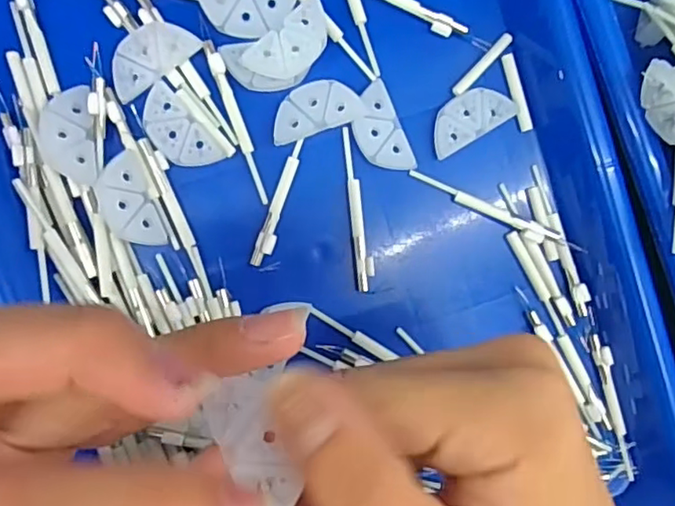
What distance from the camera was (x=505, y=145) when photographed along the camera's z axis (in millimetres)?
265

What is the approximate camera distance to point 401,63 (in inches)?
10.20

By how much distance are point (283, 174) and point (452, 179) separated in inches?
2.87

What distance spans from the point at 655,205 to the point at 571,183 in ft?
0.12

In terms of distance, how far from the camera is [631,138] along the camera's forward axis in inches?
9.52

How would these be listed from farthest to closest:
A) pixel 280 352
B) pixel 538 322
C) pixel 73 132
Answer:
1. pixel 538 322
2. pixel 73 132
3. pixel 280 352

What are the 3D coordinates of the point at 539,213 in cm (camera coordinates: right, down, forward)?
(8.9, -1.7, 26.5)

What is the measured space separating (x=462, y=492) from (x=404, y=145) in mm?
152

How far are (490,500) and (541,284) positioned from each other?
14.4cm

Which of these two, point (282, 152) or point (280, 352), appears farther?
point (282, 152)

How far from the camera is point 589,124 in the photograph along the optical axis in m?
0.25

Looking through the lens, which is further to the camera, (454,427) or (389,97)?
(389,97)

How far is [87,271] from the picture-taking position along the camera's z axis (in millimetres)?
245

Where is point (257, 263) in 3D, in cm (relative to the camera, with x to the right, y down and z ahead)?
(-3.4, 0.5, 25.5)

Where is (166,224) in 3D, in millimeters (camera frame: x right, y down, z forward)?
(-71, -12, 251)

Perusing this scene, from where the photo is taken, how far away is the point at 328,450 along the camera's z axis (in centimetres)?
13.2

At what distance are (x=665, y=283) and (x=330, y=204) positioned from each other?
0.468ft

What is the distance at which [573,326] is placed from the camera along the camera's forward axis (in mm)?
267

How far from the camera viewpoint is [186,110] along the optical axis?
248 millimetres

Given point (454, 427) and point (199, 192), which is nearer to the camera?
point (454, 427)

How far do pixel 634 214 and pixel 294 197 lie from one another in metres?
0.14

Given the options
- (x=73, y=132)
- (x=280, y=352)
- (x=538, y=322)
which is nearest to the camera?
(x=280, y=352)

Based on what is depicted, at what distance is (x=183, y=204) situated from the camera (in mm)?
253
